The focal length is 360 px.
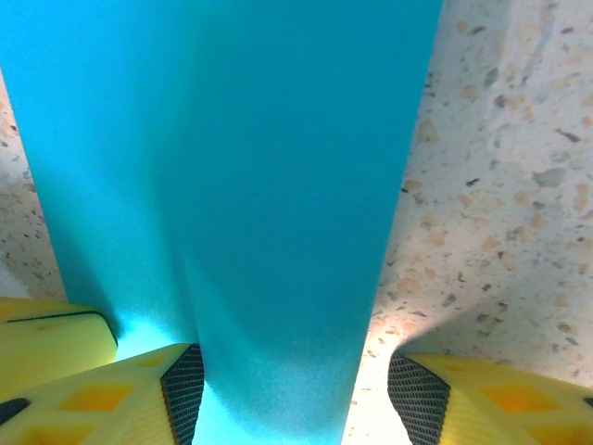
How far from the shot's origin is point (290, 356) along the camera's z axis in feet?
0.30

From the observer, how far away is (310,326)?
0.286 feet

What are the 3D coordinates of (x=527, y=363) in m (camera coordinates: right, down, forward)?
(0.051, 0.030, 0.079)

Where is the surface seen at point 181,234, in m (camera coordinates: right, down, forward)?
(-0.027, 0.002, 0.085)

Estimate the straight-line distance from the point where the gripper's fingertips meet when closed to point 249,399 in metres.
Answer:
0.02

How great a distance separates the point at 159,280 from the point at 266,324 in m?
0.03

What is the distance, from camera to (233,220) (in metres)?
0.08

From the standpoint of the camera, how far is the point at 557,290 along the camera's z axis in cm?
7.0

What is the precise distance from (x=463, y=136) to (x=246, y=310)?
6.1 cm

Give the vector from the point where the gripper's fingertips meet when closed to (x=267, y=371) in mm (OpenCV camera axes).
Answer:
(-10, 4, 4)

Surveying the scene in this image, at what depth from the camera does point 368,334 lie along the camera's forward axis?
3.38 inches

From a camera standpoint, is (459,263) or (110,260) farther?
(110,260)

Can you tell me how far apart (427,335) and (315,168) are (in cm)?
4.6

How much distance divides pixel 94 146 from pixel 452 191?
76 millimetres

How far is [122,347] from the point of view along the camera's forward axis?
0.11 metres

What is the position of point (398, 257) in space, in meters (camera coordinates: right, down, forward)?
(0.021, 0.006, 0.075)

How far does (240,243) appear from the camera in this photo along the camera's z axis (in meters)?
0.08

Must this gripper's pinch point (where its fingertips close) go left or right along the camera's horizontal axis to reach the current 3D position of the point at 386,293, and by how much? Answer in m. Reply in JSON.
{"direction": "right", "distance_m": 0.018}

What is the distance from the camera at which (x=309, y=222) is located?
7.5 centimetres

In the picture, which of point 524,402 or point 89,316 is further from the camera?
point 89,316

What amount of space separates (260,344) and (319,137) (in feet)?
0.18

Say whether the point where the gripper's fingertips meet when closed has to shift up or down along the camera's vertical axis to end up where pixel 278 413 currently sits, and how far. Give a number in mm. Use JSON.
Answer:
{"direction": "down", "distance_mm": 19}

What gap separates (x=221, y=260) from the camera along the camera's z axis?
3.37 inches

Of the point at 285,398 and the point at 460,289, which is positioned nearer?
the point at 460,289

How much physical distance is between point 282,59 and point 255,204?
0.094 ft
